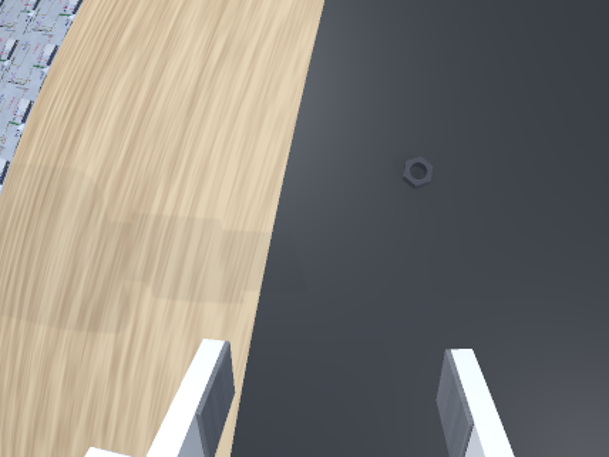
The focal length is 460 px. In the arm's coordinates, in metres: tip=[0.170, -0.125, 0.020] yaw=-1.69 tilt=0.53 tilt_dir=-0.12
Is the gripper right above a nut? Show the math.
Nut: at (423, 167)
Where the gripper would land: (337, 351)
Error right in the picture ≈ 0.038 m
Error up in the picture ≈ 0.086 m
Picture right, in the arm's axes = (cos(yaw), sin(yaw)) = (cos(-1.69), sin(-1.69)) = (-0.119, -0.993)
Picture up, in the arm's axes = (-sin(yaw), cos(yaw)) = (0.993, -0.119)
Move = error right * picture right + error up * picture up = 0.038 * (-0.119, -0.993) + 0.086 * (0.993, -0.119) = (0.081, -0.048) m
Target = tip + move = (0.170, -0.125) + (0.081, -0.048) = (0.251, -0.173) m
Distance to move = sqrt(0.081^2 + (-0.048)^2) = 0.094 m
Lined up (within 0.02 m)? 0.094 >= 0.02, so no
